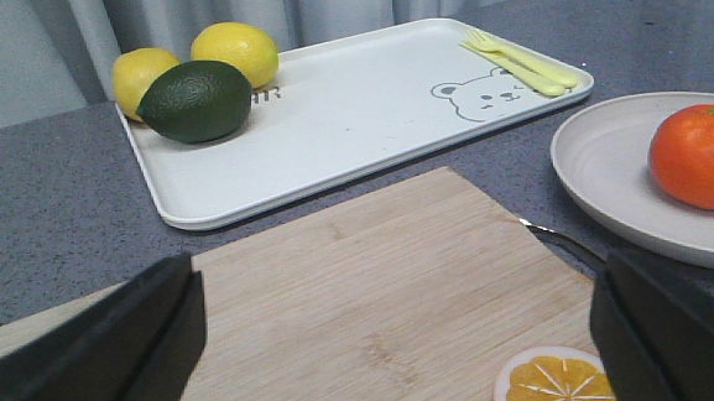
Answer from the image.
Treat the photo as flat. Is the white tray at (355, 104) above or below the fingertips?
above

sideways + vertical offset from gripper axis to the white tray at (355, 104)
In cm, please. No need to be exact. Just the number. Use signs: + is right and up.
(-3, -8)

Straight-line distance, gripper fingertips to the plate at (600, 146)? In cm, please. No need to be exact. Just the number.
37

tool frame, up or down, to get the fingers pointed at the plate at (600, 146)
down

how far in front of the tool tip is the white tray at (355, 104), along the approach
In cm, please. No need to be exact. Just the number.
43

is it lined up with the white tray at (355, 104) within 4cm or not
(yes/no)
no

